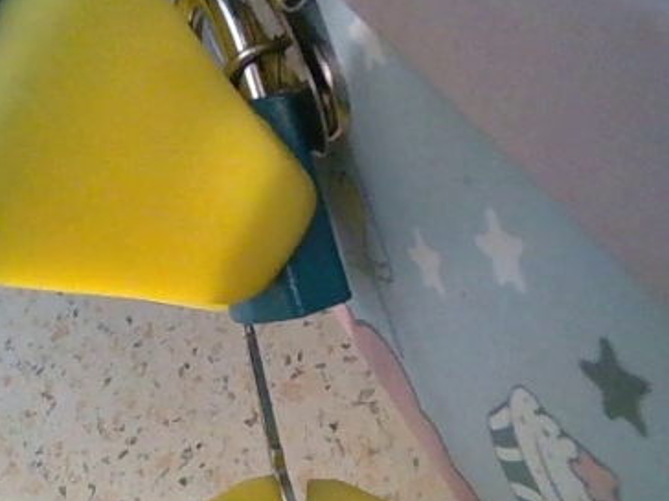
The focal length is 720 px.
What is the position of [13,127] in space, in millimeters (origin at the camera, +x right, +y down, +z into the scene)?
(-26, -10, 57)

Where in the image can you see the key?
[269, 411]

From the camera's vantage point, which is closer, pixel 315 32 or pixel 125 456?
pixel 315 32

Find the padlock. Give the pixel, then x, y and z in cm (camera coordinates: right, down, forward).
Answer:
[302,246], at (-0.4, 0.0, 8.2)

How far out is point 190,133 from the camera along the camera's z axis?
67 mm

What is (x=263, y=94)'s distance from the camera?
0.084m

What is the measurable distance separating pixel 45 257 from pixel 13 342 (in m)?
0.157

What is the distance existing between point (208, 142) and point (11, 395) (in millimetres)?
155

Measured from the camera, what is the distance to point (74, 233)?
63 mm

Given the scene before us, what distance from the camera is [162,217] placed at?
68mm

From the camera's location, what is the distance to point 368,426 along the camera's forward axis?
6.07 inches

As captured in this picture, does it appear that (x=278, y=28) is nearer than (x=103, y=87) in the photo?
No

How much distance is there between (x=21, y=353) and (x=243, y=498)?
0.140 m

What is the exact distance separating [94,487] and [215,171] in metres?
0.129

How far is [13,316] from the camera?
20.7 centimetres

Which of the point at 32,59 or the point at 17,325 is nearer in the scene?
the point at 32,59

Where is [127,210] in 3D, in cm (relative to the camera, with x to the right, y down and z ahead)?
(-1.9, -0.4, 6.6)

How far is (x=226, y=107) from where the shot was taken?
69mm

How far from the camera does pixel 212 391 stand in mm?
172
